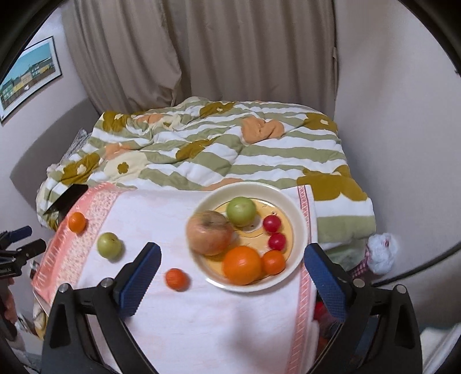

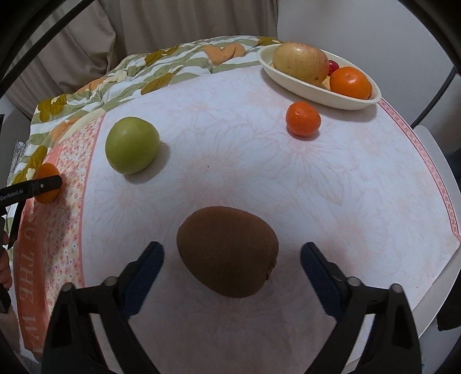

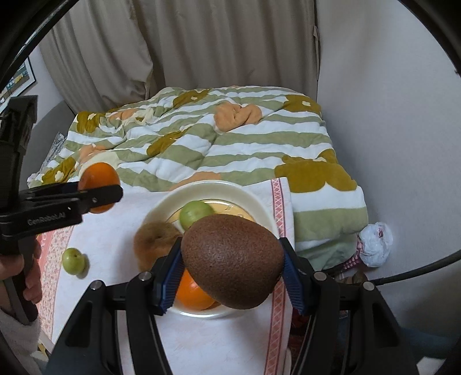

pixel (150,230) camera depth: 7.9 inches
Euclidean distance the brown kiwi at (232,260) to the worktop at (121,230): 11.3 inches
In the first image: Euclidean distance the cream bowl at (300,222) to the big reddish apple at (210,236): 5.8 inches
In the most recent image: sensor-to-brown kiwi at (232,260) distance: 3.2 inches
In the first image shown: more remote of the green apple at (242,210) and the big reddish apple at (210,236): The green apple
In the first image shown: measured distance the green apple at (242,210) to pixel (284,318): 7.2 inches
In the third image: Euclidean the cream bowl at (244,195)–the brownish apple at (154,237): 5.5 inches
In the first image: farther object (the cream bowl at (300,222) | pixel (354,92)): Pixel (354,92)
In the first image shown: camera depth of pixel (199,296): 9.5 inches
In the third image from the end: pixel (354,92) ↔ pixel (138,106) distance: 62.2 inches
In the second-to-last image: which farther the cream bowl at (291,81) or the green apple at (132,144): The cream bowl
